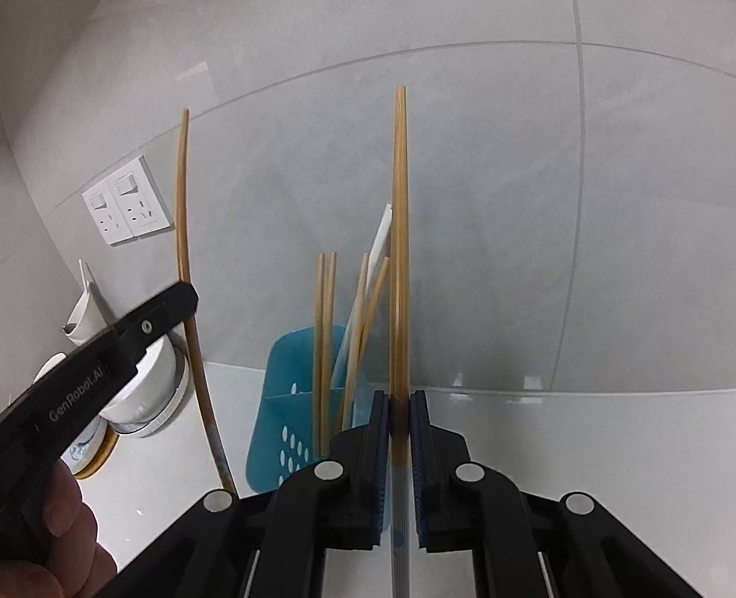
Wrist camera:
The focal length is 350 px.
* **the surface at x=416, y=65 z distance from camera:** 18 cm.
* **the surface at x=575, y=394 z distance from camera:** 33 cm.
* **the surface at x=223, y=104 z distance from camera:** 23 cm.
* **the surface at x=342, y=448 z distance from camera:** 9 cm.
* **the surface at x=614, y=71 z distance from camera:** 14 cm.
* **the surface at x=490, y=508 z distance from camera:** 6 cm.
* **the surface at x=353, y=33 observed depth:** 17 cm.
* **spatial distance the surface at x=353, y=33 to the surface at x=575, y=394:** 39 cm.
